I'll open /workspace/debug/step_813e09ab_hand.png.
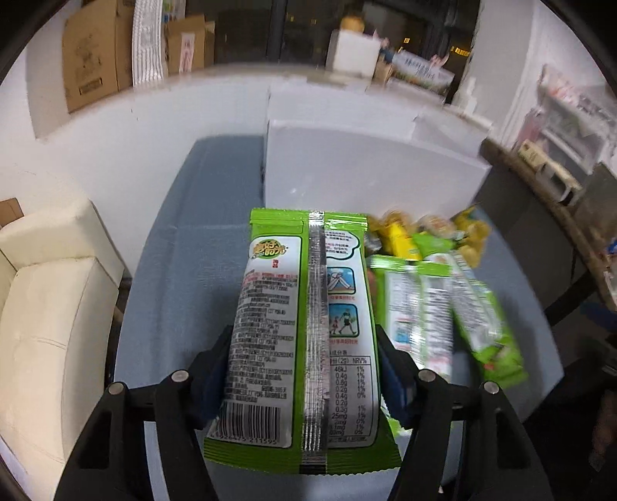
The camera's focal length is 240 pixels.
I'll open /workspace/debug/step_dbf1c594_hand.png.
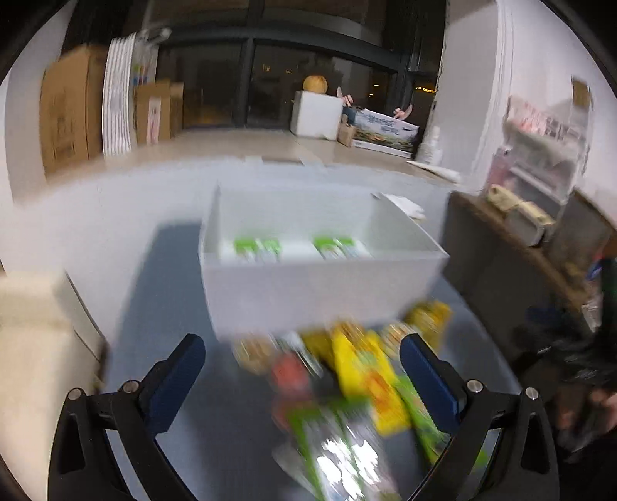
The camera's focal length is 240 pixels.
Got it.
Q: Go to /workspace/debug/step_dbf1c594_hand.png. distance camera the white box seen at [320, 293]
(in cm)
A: 24.8
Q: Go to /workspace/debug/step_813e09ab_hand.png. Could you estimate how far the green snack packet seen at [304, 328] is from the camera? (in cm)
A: 9.6
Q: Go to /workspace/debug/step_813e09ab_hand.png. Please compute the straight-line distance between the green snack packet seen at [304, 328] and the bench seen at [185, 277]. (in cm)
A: 15.9
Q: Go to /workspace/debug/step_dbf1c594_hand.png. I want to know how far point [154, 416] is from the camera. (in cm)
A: 5.4
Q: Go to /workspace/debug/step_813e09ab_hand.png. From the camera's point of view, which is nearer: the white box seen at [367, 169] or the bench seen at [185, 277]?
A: bench
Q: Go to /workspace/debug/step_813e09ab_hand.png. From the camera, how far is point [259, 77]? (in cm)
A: 37.5
